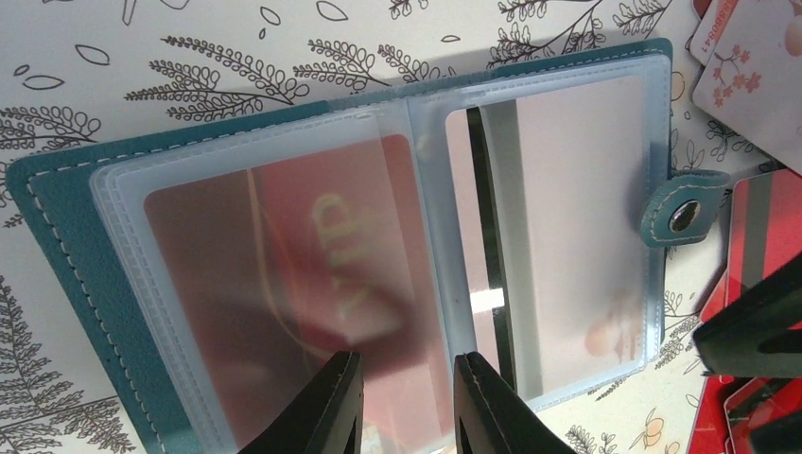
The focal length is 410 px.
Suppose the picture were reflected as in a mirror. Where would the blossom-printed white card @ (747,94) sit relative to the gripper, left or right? left
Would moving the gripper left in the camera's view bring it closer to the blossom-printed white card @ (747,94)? no
